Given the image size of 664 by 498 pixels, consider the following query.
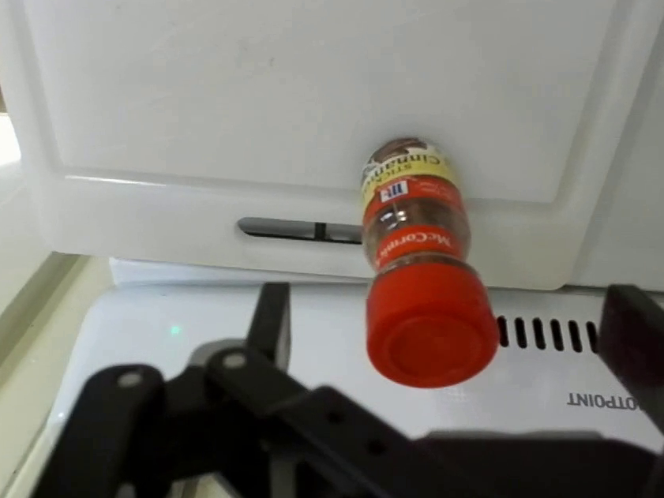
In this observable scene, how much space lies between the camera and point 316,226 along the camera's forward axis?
303mm

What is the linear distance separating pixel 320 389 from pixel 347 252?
0.695 feet

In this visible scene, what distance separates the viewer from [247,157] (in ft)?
0.909

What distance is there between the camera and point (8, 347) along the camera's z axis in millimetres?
439

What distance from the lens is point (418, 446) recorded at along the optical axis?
86 millimetres

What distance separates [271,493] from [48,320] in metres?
0.429

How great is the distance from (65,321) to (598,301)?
0.395 meters

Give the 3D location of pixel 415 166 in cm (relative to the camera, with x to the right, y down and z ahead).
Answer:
(3.5, -3.4, 23.9)

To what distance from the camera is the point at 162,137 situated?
274mm

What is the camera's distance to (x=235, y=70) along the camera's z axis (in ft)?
0.832

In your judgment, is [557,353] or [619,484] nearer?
[619,484]

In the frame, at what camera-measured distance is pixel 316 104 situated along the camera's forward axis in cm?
26.0

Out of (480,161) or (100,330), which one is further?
(100,330)

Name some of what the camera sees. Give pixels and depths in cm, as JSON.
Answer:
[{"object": "cinnamon label", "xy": [406, 166], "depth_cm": 23.9}, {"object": "red cap", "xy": [432, 324], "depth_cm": 17.8}]

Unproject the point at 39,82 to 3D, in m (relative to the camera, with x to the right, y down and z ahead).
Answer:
(-0.132, -0.076, 0.263)

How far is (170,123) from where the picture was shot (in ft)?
0.885

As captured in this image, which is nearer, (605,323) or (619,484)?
(619,484)

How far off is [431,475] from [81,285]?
1.597 feet
